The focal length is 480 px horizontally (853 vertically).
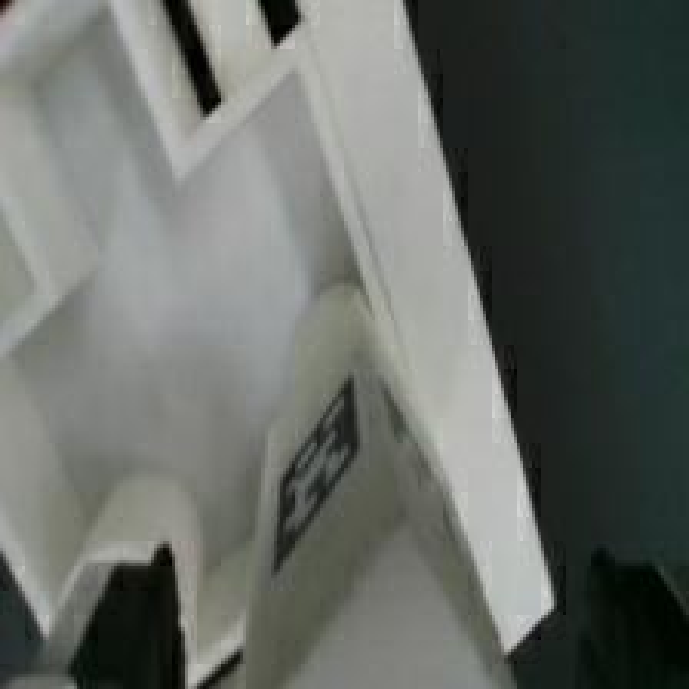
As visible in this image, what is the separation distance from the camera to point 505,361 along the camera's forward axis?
6.21 inches

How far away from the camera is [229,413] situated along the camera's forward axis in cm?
15.0

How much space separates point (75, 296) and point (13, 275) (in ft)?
0.053

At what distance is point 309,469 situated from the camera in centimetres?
9.4

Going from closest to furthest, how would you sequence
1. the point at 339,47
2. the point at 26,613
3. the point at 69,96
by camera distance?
1. the point at 339,47
2. the point at 69,96
3. the point at 26,613

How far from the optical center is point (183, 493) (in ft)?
0.496

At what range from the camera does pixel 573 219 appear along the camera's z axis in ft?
0.499

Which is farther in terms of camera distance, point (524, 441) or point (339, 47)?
point (524, 441)

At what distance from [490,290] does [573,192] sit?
3.0cm

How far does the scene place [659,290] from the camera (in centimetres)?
15.9

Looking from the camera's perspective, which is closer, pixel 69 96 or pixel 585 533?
pixel 69 96

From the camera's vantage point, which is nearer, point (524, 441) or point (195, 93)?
point (195, 93)

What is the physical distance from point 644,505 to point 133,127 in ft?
0.591

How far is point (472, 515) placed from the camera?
0.438 ft

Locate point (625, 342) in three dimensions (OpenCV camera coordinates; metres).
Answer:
(0.091, 0.001, 0.161)

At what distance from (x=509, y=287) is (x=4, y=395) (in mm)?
148

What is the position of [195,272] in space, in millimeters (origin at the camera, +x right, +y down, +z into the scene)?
(-45, -11, 142)

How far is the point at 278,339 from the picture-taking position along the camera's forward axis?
148 mm

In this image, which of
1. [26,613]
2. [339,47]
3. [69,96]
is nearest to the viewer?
[339,47]

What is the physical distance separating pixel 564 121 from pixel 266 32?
8.9 cm

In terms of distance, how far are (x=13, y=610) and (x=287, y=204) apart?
0.114 metres

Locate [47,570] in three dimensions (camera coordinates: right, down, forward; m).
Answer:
(-0.081, 0.035, 0.131)

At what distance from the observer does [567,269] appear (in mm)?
155
